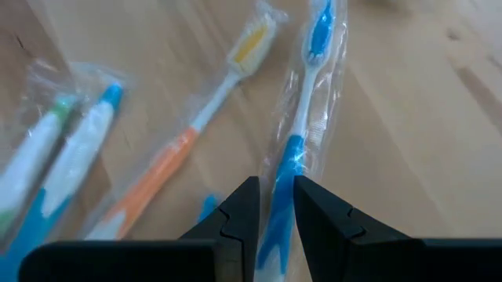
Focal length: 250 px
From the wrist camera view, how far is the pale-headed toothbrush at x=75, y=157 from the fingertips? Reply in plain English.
The pale-headed toothbrush at x=75, y=157 sits 10.0 cm from the gripper's fingertips.
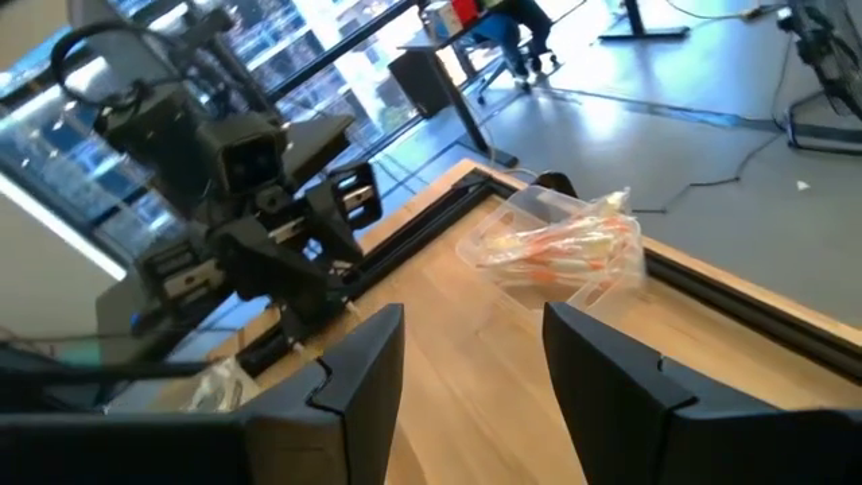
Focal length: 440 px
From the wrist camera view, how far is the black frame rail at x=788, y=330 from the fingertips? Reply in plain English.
The black frame rail at x=788, y=330 sits 37.0 cm from the gripper's fingertips.
